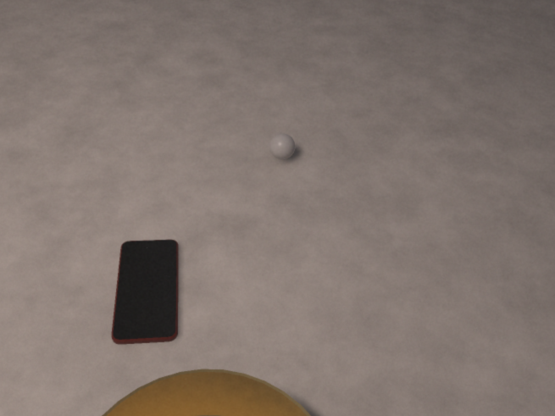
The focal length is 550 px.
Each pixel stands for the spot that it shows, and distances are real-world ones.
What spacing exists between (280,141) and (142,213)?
23.1 cm

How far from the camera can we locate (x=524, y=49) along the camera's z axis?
1.181m

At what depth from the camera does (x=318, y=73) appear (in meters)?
1.046

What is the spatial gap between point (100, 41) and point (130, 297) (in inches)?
25.50

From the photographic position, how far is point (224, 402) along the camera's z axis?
0.538m

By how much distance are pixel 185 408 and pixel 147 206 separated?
0.307 metres

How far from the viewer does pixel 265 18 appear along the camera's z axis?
120.1 centimetres

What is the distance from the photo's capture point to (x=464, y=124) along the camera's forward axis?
3.137 ft

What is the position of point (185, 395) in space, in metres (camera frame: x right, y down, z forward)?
(-0.089, 0.183, 0.532)

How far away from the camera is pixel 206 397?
53.6cm

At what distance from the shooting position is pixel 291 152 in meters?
0.830

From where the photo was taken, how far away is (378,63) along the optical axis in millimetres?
1090

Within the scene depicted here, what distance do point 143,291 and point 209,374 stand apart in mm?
154

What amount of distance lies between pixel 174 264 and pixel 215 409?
7.66 inches

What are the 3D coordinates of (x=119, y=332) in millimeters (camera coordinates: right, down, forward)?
(-174, 136, 595)

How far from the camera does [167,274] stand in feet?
2.157

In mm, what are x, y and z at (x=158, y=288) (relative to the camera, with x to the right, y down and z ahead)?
(-140, 95, 642)

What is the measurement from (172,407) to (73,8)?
957mm
